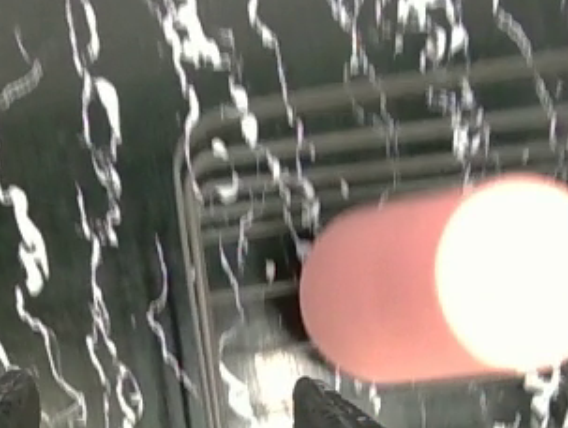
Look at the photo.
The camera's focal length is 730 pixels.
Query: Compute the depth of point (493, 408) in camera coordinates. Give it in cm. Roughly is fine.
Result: About 39 cm.
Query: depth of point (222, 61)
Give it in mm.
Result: About 402 mm.
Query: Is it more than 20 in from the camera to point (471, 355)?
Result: No.
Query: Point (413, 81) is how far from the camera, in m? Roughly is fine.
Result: About 0.42 m.
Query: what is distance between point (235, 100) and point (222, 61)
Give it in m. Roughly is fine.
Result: About 0.02 m.
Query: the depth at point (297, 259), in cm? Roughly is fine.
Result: About 39 cm.
